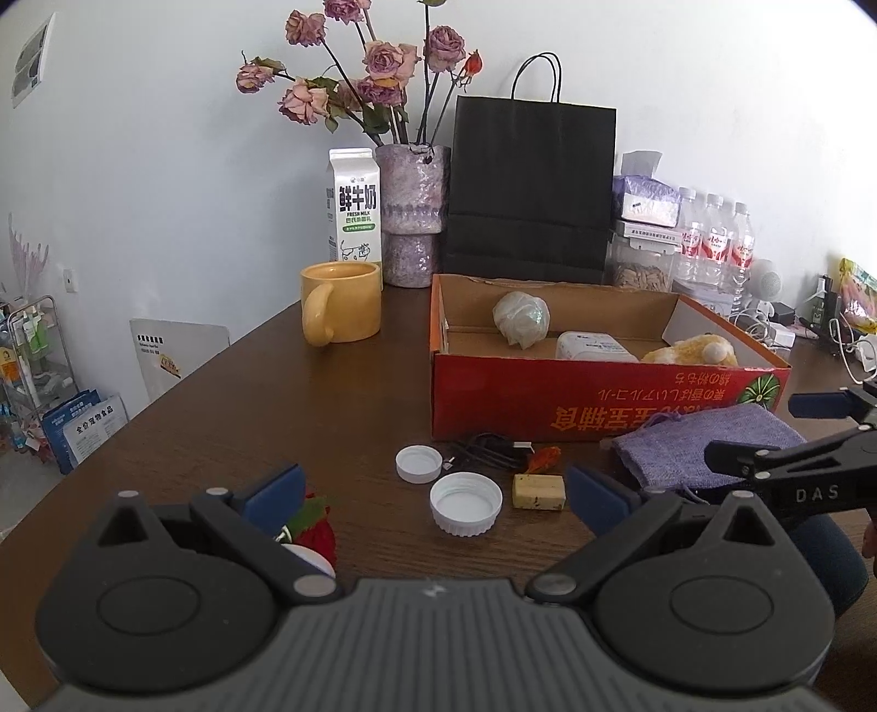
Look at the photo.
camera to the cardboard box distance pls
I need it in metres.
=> 0.270 m
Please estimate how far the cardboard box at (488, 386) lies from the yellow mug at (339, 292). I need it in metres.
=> 0.230 m
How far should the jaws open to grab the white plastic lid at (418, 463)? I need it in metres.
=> 0.029 m
